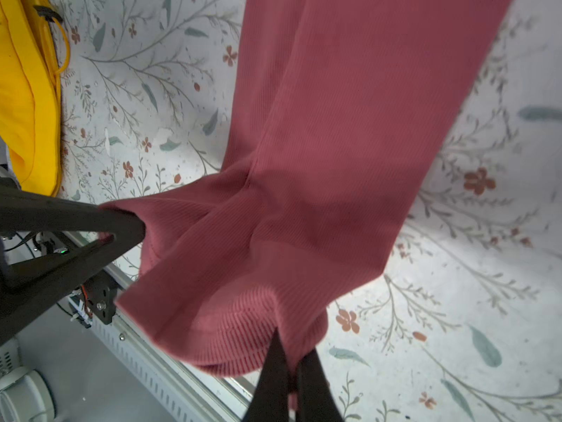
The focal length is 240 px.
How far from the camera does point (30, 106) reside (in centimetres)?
34.2

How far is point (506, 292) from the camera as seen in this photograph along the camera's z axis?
0.129m

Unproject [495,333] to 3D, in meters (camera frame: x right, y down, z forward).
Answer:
(0.128, 0.068, 0.135)

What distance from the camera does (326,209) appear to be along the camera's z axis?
0.155 m

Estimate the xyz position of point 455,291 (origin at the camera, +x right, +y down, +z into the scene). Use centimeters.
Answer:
(10.8, 4.6, 14.1)

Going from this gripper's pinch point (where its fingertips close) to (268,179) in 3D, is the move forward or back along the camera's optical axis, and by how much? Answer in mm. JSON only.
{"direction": "forward", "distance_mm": 73}

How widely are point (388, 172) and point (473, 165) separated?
1.76 inches

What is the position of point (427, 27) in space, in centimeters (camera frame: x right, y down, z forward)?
(7.8, -9.1, 11.8)

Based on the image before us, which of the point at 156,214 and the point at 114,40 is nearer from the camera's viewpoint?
the point at 156,214

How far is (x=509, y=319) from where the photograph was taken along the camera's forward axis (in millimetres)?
130

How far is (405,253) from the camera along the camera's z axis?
15.1 centimetres

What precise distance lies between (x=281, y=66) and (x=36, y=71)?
369 mm

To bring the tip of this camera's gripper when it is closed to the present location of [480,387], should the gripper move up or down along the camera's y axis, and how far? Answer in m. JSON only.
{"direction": "down", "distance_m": 0.056}

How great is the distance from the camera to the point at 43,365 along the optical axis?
55.9 centimetres

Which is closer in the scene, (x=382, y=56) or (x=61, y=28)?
(x=382, y=56)

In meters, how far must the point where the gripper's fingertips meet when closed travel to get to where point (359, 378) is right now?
0.129

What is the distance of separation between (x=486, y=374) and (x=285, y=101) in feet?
0.671

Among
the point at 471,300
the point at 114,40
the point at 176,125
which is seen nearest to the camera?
the point at 471,300

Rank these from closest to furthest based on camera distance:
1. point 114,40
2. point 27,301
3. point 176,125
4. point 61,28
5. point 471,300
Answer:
1. point 27,301
2. point 471,300
3. point 176,125
4. point 114,40
5. point 61,28

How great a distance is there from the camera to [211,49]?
7.79 inches

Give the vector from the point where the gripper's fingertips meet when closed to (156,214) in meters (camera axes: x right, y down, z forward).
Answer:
(-0.072, -0.046, 0.038)

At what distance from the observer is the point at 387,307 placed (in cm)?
16.4

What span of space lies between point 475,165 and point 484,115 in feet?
0.081

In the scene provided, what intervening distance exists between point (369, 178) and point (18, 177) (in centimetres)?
52.0

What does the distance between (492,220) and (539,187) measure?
0.082ft

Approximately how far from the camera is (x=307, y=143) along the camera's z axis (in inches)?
6.07

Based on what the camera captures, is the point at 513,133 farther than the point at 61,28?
No
